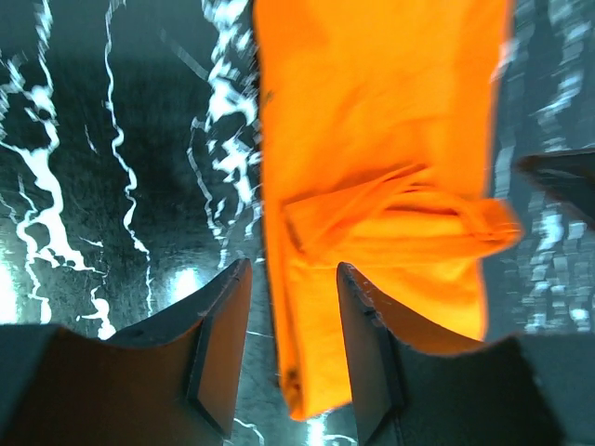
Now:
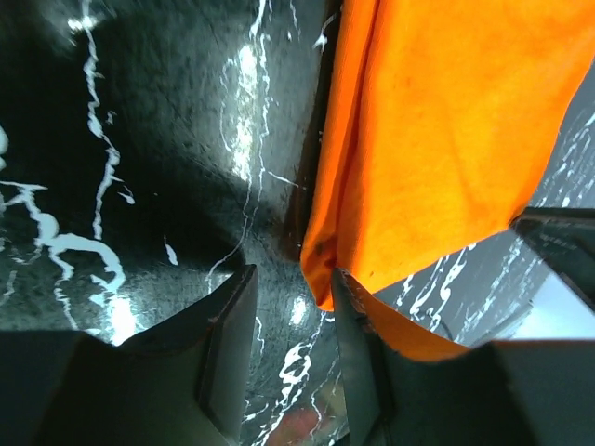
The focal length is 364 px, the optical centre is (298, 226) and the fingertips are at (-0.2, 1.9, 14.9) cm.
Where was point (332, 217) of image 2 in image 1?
[292, 354]
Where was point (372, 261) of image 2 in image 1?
[320, 383]
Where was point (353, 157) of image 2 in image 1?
[292, 316]
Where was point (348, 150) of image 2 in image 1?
[289, 313]
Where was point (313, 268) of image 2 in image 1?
[288, 389]
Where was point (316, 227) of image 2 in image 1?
[284, 360]
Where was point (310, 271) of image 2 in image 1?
[287, 392]
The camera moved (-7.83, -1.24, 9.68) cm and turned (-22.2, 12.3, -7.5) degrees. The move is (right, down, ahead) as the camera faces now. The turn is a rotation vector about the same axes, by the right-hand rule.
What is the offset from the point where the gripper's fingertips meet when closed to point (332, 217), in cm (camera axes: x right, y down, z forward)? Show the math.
In image 1: (292, 354)
Lens distortion: small
With the camera's turn undone = (292, 354) rotated by (22.2, -12.3, 7.5) degrees = (207, 202)
Parallax in x = 207 − 332 = -125 px
Pixels from centre = 207 − 298 = -91 px
Depth = (focal length × move right − pixels from centre × move ahead) / parallax = (364 × (-7.83) − (-91) × 9.68) / (-125) = (-2850.12 − (-880.88)) / (-125) = -1969.24 / (-125) = 15.8 cm
Right of the camera = (x − centre x) × depth / focal length = (332 − 298) × 15.8 / 364 = 1.5 cm
Down from the camera = (y − centre y) × depth / focal length = (217 − 226) × 15.8 / 364 = -0.4 cm
Offset = (right, down, depth) − fingertips = (1.5, -0.4, 15.8) − (-0.2, 1.9, 14.9) = (1.7, -2.3, 0.9) cm
Is that point where the fingertips would close? no
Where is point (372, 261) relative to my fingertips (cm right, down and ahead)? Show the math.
In image 1: (320, 383)
Lens distortion: small
With the camera's turn undone = (320, 383) rotated by (22.2, -12.3, 7.5) degrees = (232, 231)
Parallax in x = 232 − 372 = -140 px
Pixels from centre = 232 − 298 = -66 px
Depth = (focal length × move right − pixels from centre × move ahead) / parallax = (364 × (-7.83) − (-66) × 9.68) / (-140) = (-2850.12 − (-638.88)) / (-140) = -2211.24 / (-140) = 15.8 cm
Right of the camera = (x − centre x) × depth / focal length = (372 − 298) × 15.8 / 364 = 3.2 cm
Down from the camera = (y − centre y) × depth / focal length = (261 − 226) × 15.8 / 364 = 1.5 cm
Offset = (right, down, depth) − fingertips = (3.2, 1.5, 15.8) − (-0.2, 1.9, 14.9) = (3.4, -0.4, 0.9) cm
Is that point where the fingertips would close? maybe
